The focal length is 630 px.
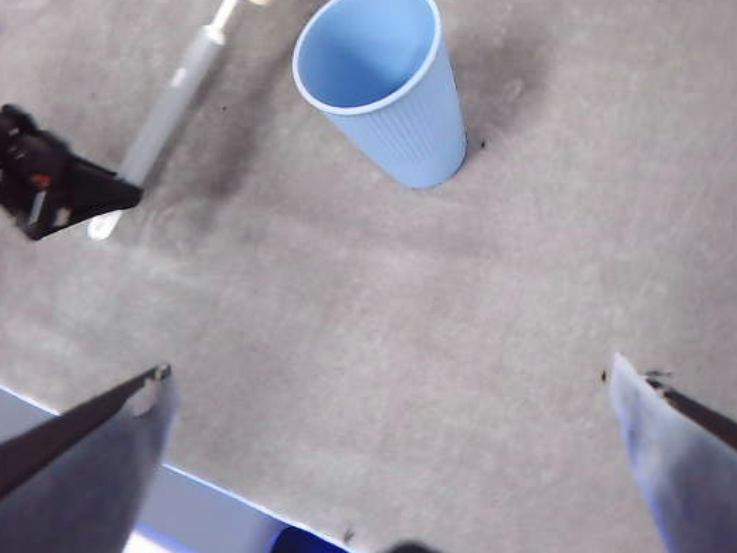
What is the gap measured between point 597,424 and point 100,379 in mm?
332

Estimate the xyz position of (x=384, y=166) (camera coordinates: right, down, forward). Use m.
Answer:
(0.010, -0.067, 0.383)

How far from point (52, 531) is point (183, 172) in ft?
1.42

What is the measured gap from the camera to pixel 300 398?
393 mm

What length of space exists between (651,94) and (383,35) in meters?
0.16

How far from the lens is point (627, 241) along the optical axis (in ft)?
1.14

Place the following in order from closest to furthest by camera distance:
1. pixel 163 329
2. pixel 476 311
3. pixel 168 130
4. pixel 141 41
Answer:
pixel 476 311
pixel 163 329
pixel 168 130
pixel 141 41

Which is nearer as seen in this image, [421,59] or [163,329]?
[421,59]

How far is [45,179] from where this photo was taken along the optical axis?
1.253 feet

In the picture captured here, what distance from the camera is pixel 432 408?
35.9 cm

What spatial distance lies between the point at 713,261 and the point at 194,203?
34.9cm

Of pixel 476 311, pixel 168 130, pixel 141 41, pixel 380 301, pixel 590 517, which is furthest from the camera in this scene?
pixel 141 41

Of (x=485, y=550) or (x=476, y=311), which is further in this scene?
(x=476, y=311)

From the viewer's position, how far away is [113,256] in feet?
1.61

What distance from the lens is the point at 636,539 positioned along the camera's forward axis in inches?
11.80

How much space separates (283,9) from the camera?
51.2 centimetres

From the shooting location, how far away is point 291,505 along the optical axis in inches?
14.65

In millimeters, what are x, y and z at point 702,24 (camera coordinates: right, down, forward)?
(201, -152, 371)

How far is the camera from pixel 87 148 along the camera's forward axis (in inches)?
21.28

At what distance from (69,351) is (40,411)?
0.05 metres

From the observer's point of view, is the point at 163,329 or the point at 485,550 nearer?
the point at 485,550

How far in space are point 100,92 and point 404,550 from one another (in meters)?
0.56

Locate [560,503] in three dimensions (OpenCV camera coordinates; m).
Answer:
(0.096, 0.114, 0.318)
